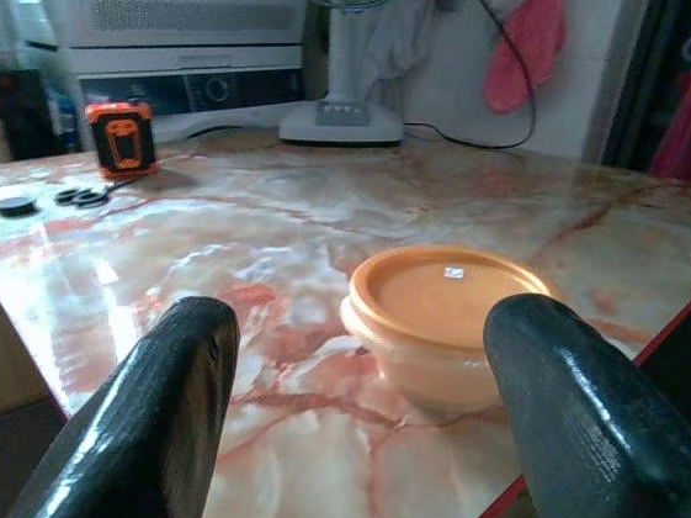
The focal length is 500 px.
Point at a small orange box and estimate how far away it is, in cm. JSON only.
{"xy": [123, 136], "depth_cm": 66.8}
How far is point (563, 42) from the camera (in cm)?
88.1
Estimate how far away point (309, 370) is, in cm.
31.9
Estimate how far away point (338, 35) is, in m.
0.919
